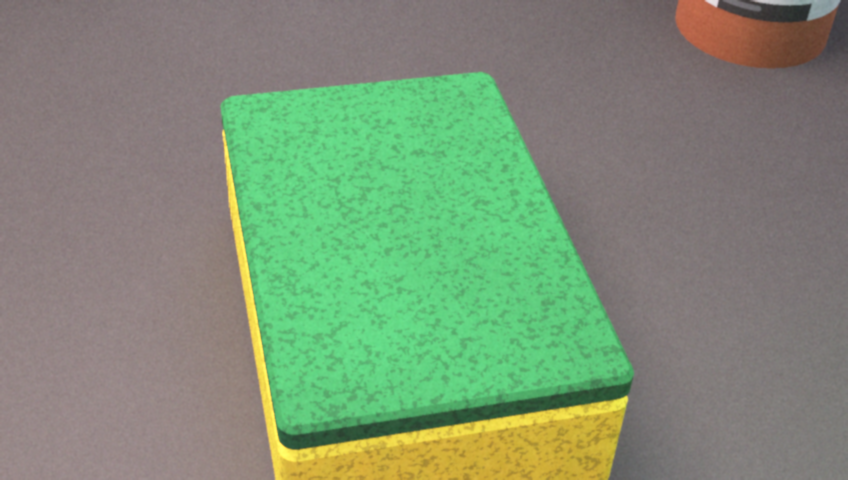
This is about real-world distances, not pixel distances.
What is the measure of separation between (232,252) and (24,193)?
54mm

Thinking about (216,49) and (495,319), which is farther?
(216,49)

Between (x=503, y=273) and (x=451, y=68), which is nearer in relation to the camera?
(x=503, y=273)

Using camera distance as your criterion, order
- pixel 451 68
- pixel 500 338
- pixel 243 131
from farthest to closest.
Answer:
pixel 451 68
pixel 243 131
pixel 500 338

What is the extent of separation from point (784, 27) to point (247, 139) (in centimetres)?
16.1

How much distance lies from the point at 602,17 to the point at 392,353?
179 millimetres

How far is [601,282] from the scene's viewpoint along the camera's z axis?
0.262 metres

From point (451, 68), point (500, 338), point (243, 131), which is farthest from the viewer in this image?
point (451, 68)

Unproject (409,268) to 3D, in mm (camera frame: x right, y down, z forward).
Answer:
(-3, 5, 217)

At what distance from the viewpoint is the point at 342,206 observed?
229mm

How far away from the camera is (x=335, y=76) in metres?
0.318

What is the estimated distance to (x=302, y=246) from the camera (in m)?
0.220

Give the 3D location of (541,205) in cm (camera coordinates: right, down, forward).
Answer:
(2.3, -0.7, 23.2)

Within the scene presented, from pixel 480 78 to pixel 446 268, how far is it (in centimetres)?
6.3

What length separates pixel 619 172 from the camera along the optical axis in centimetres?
29.2

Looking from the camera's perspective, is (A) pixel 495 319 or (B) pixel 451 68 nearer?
(A) pixel 495 319

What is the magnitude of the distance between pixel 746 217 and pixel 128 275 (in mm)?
145

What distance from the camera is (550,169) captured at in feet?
0.958

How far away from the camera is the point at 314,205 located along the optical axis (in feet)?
0.752

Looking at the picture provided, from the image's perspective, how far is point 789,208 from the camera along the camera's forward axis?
0.933ft

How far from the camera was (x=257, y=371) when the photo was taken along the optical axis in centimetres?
23.6

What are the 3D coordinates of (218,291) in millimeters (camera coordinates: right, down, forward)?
(-45, 11, 255)

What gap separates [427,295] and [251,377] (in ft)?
0.155
